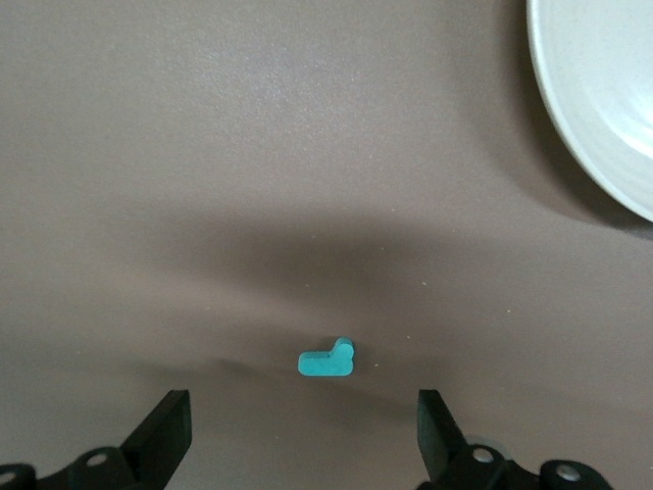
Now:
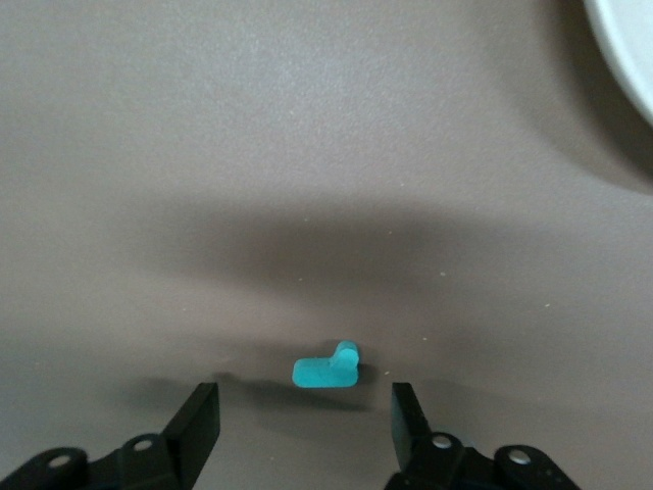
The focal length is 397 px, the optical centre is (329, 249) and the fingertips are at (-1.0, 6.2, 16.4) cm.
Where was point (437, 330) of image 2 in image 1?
[419, 330]
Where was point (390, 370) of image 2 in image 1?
[379, 362]
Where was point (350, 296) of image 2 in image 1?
[347, 300]
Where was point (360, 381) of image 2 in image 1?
[355, 371]
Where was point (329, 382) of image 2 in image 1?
[329, 371]
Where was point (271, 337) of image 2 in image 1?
[275, 331]
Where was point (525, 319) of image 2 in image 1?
[492, 322]
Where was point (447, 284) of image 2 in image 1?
[428, 292]
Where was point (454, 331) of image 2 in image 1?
[434, 331]
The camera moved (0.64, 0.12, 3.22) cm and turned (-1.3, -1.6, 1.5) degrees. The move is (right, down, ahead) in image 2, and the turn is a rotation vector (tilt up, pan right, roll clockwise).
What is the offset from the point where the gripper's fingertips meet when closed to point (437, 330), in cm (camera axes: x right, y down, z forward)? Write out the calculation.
Match in image 1: (419, 330)
Lens distortion: small
Without the rotation = (419, 330) rotated by (1.3, 1.6, -1.5) degrees = (432, 319)
Disparity in y = 319 - 330 = -11 px
Pixels from centre = 319 - 249 = 70 px
Depth = (focal length · move down - pixels from centre · move ahead) / disparity = (397 · 0.12 - 70 · 3.22) / (-11) = (47.64 - 225.4) / (-11) = -177.76 / (-11) = 16.2 cm
Right of the camera = (x - centre x) · depth / focal length = (437 - 329) · 16.2 / 397 = 4.4 cm
Down from the camera = (y - centre y) · depth / focal length = (330 - 249) · 16.2 / 397 = 3.3 cm
Offset = (right, down, depth) - fingertips = (4.4, 3.3, 16.2) - (-1.0, 6.2, 16.4) = (5.4, -2.9, -0.2) cm
Between the fingers? no
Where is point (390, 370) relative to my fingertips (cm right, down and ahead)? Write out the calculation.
Match in image 1: (379, 362)
Lens distortion: small, but the shift is too small to rely on once the turn is undone
Depth by eye ≈ 16.1 cm
Right of the camera = (x - centre x) · depth / focal length = (390 - 329) · 16.1 / 397 = 2.5 cm
Down from the camera = (y - centre y) · depth / focal length = (370 - 249) · 16.1 / 397 = 4.9 cm
Offset = (right, down, depth) - fingertips = (2.5, 4.9, 16.1) - (-1.0, 6.2, 16.4) = (3.5, -1.3, -0.3) cm
Between the fingers? maybe
